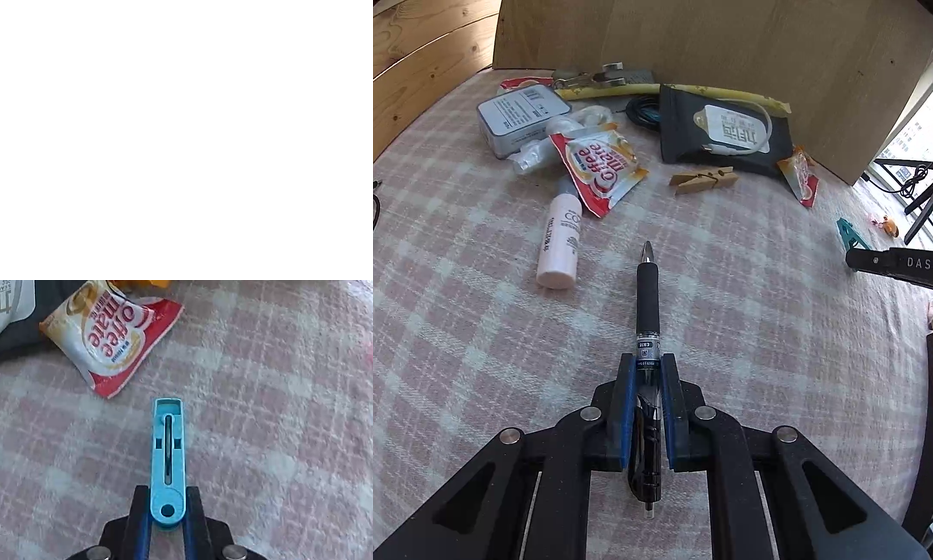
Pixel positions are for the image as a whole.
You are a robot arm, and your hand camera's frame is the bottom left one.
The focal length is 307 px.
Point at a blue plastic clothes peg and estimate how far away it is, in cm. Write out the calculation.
Pixel: (167, 452)
Opposite edges: (150, 462), (185, 463)
Apparent span = sqrt((185 - 150)^2 + (463 - 462)^2) = 35 px
Actual span ≈ 1.4 cm
Distance from the camera = focal length * actual span / apparent span = 307 * 1.4 / 35 = 12.3 cm
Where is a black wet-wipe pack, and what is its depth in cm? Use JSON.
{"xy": [7, 302], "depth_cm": 15.5}
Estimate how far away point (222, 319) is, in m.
0.16
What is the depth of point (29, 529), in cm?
13.5
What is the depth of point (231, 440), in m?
0.14
